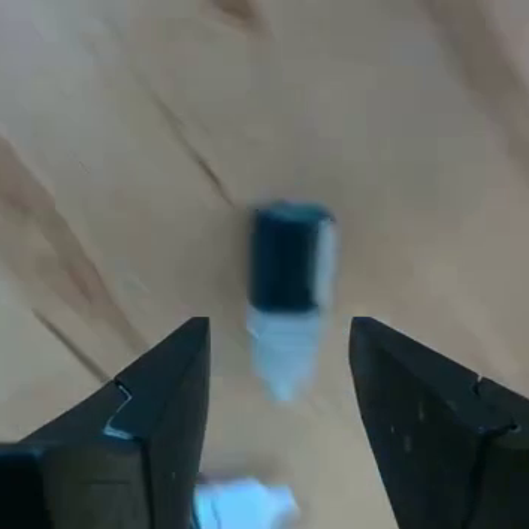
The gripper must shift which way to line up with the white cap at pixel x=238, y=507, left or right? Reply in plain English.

Measured against the claw, the white cap at pixel x=238, y=507 lies left.

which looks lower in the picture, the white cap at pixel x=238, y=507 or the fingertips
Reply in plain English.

In the picture, the white cap at pixel x=238, y=507 appears lower than the fingertips.

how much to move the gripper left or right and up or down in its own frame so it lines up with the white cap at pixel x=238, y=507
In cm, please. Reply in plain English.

The sideways and vertical offset from the gripper's axis to the white cap at pixel x=238, y=507 is 1.3cm to the left and 5.5cm down.

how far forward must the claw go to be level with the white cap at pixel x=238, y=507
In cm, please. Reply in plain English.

Along where the gripper points, the separation between its tips and the white cap at pixel x=238, y=507 is 0.6cm.

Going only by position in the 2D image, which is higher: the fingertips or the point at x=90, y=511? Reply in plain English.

In the 2D image, the fingertips appear higher than the point at x=90, y=511.

